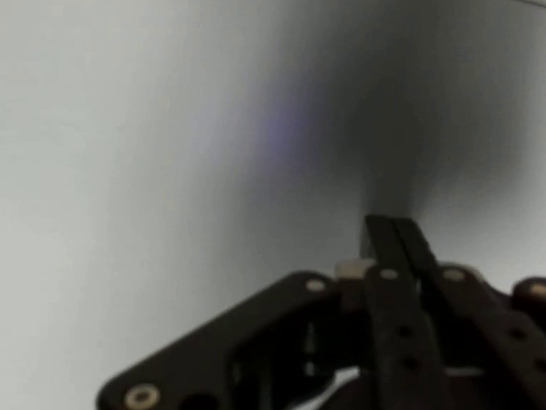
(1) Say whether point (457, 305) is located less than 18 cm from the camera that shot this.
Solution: yes
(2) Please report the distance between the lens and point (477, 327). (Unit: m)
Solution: 0.101 m
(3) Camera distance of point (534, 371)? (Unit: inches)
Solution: 3.4 in
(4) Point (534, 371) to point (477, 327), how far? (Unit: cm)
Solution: 1.6 cm
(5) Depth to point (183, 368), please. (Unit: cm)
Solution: 9.3 cm
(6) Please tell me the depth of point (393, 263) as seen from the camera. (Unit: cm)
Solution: 13.4 cm
